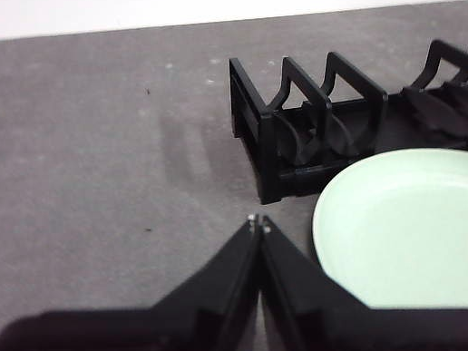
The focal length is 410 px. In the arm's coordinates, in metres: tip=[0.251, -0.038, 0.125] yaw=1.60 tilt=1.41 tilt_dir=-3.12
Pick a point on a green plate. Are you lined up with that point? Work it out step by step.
Green plate: pixel (433, 237)
Going straight down, the gripper lands: below the image
Gap right in the image ≈ 0.123 m
Gap up in the image ≈ 0.116 m
Image right, in the arm's axes = (cos(yaw), sin(yaw)) = (cos(1.60), sin(1.60)) = (-0.029, 1.000)
Image up, in the arm's axes = (-sin(yaw), cos(yaw)) = (-1.000, -0.029)
Move = gap right × image right + gap up × image up = 0.123 × (-0.029, 1.000) + 0.116 × (-1.000, -0.029) = (-0.120, 0.120) m
Goal = tip + move = (0.251, -0.038) + (-0.120, 0.120) = (0.131, 0.082) m
Distance to move = √((-0.120)² + 0.120²) = 0.170 m
Lined up (within 0.02 m)? 0.170 ≥ 0.02, so no
